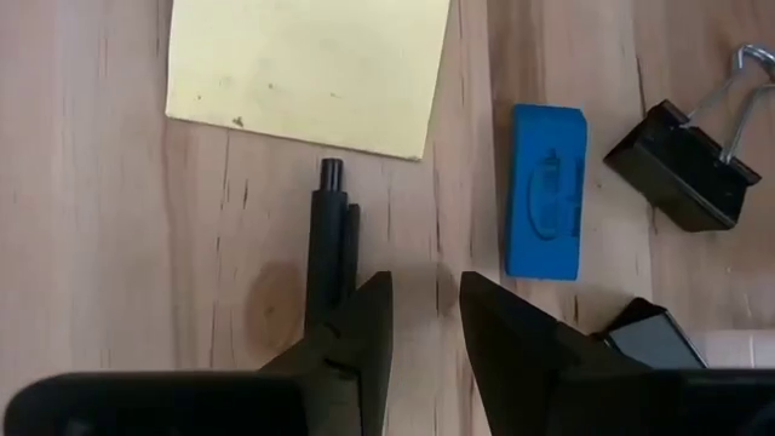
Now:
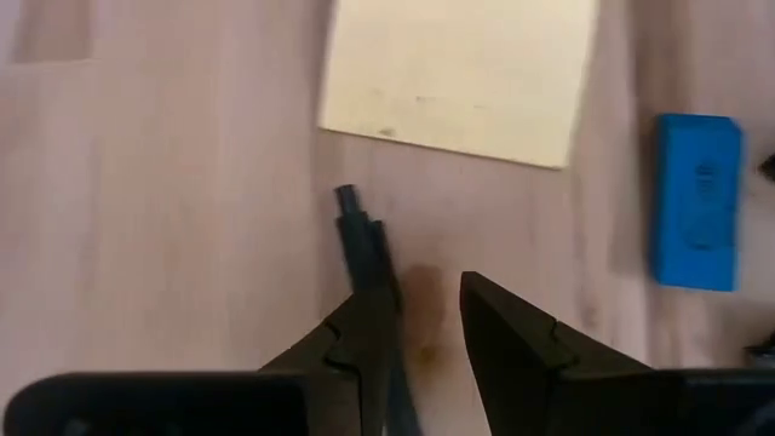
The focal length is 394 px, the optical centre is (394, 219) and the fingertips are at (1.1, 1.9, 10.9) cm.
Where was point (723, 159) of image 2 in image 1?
[570, 150]
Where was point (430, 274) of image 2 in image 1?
[285, 272]
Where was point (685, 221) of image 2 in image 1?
[533, 212]
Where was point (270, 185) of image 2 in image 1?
[116, 178]
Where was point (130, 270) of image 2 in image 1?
out of view
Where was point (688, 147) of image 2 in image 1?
[536, 138]
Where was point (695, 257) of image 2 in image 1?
[542, 248]
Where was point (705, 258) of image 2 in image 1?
[551, 249]
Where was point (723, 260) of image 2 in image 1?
[568, 251]
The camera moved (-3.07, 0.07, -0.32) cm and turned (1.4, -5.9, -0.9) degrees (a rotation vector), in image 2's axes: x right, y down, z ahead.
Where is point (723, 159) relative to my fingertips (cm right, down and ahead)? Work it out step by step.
In image 1: (570, 150)
Lens distortion: small
Corrected for the turn = (570, 150) rotated by (-1.4, 5.9, 0.9) degrees = (621, 160)
Disparity in x = 621 - 723 = -102 px
Pixels from centre = 621 - 394 = 227 px
Depth = (focal length * move right - pixels from centre * move ahead) / disparity = (394 * (-3.07) - 227 * (-0.32)) / (-102) = (-1209.58 - (-72.64)) / (-102) = -1136.94 / (-102) = 11.1 cm
Right of the camera = (x - centre x) * depth / focal length = (723 - 394) * 11.1 / 394 = 9.3 cm
Down from the camera = (y - centre y) * depth / focal length = (159 - 219) * 11.1 / 394 = -1.7 cm
Offset = (right, down, depth) - fingertips = (9.3, -1.7, 11.1) - (1.1, 1.9, 10.9) = (8.2, -3.6, 0.2) cm
Between the fingers? no
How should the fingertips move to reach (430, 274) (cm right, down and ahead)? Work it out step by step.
In image 1: (285, 272)
Lens distortion: small
Corrected for the turn = (285, 272) rotated by (-1.4, 5.9, 0.9) degrees = (326, 279)
Disparity in x = 326 - 430 = -104 px
Pixels from centre = 326 - 394 = -68 px
Depth = (focal length * move right - pixels from centre * move ahead) / disparity = (394 * (-3.07) - (-68) * (-0.32)) / (-104) = (-1209.58 - 21.76) / (-104) = -1231.34 / (-104) = 11.8 cm
Right of the camera = (x - centre x) * depth / focal length = (430 - 394) * 11.8 / 394 = 1.1 cm
Down from the camera = (y - centre y) * depth / focal length = (274 - 219) * 11.8 / 394 = 1.6 cm
Offset = (right, down, depth) - fingertips = (1.1, 1.6, 11.8) - (1.1, 1.9, 10.9) = (0.0, -0.3, 0.9) cm
Between the fingers? maybe
